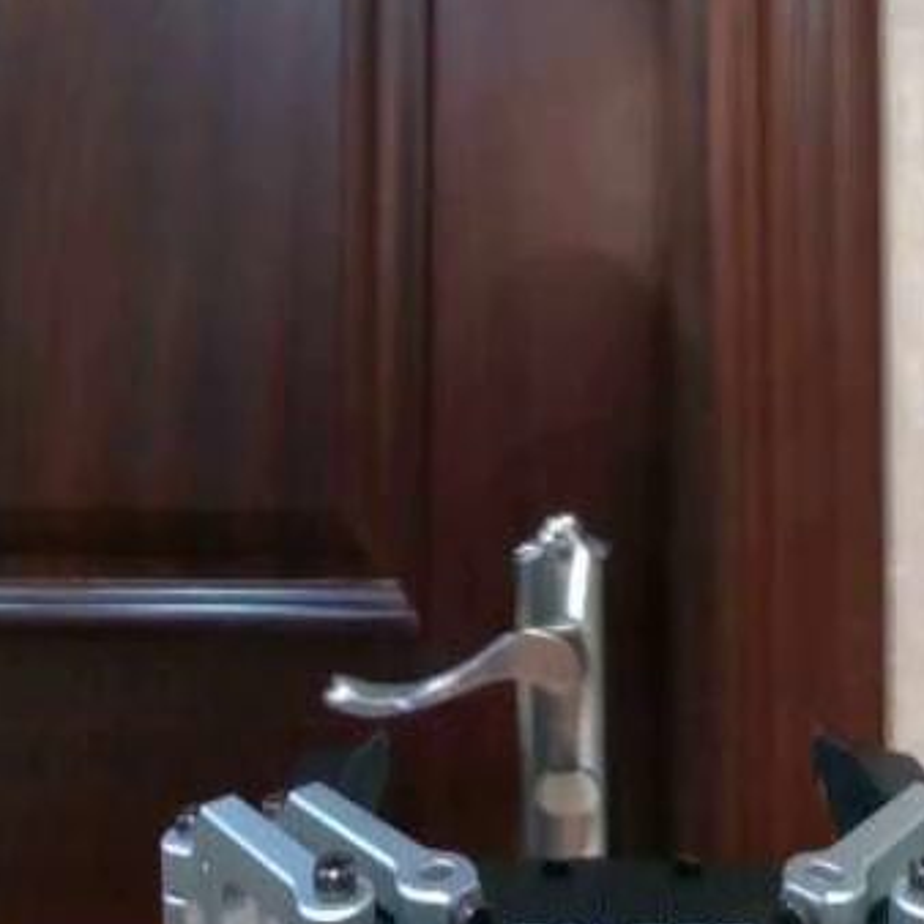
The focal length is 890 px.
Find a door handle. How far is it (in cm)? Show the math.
Position in the image: (550, 654)
Edge pixels: (329, 686), (602, 686)
Apparent span = 602 - 329 = 273 px
Real span ≈ 12.9 cm
Depth = focal length × real span / apparent span = 890 × 12.9 / 273 = 42.1 cm
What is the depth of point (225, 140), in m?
0.463
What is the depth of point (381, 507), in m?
0.456
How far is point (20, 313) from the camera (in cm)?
46.5
